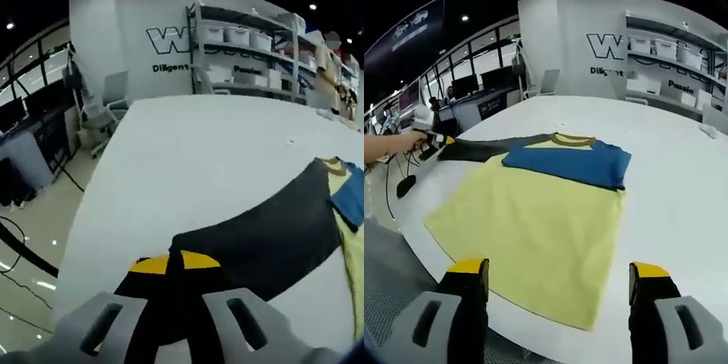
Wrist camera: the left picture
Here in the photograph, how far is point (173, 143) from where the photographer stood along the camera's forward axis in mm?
346

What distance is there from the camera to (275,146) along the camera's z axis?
33.1 centimetres

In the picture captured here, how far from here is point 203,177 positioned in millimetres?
254

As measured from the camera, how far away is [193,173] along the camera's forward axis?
261 millimetres

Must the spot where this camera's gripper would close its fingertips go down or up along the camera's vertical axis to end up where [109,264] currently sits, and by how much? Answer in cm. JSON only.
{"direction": "down", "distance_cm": 4.1}

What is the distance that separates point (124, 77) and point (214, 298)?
76.36 inches

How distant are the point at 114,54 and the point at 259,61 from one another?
2.29 m

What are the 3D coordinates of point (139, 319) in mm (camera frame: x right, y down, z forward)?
(-15, 53, 44)

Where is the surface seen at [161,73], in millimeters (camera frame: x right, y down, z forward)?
(-258, -1576, 1954)

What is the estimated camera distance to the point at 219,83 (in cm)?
162.9

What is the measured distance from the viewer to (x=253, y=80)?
69.74 inches

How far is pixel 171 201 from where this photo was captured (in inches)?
8.59

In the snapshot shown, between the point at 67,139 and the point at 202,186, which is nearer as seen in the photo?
the point at 202,186

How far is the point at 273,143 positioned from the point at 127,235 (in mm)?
373

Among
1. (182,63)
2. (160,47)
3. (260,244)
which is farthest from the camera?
(182,63)

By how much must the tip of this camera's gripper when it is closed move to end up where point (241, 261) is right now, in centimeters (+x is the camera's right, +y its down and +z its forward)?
(7.2, 2.6, 1.0)

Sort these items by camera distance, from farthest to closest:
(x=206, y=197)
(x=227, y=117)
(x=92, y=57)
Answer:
(x=92, y=57)
(x=227, y=117)
(x=206, y=197)

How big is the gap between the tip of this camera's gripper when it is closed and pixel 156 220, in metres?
0.07

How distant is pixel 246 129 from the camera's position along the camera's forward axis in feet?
1.31

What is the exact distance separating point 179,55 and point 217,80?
30.45 inches

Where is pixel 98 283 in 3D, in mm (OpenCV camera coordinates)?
(-87, 109, 130)

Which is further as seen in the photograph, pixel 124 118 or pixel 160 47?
pixel 160 47

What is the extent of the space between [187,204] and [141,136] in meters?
0.25

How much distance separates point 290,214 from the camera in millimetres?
182

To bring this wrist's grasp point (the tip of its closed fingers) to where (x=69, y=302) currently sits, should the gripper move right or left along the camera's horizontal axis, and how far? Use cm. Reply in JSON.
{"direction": "left", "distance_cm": 10.5}

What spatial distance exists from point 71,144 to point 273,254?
2.31m
